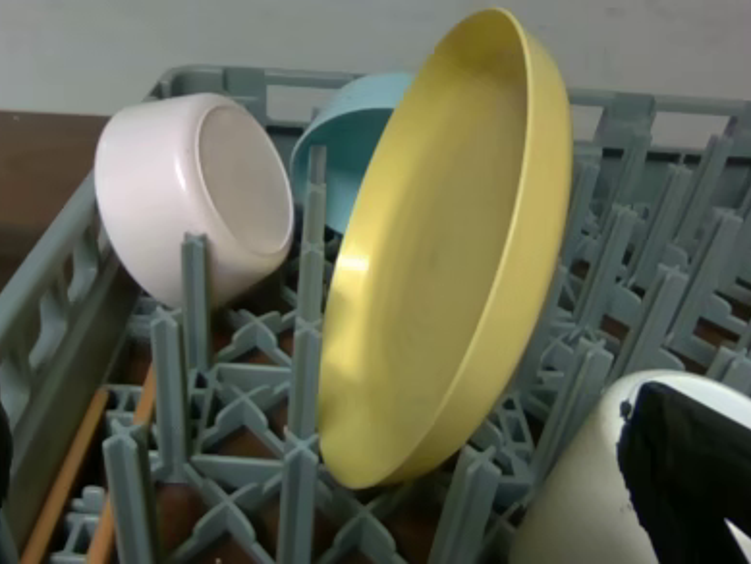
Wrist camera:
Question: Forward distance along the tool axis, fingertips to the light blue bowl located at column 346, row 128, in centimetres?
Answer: 27.0 cm

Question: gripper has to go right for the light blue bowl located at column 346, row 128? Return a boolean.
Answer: true

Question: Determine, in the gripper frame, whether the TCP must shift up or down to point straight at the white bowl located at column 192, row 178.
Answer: down

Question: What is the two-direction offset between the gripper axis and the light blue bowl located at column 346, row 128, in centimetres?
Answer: 2.2 cm to the right, 3.2 cm down

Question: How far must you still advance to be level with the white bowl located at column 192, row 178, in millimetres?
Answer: 194 mm

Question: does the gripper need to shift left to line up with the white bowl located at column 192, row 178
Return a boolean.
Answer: true

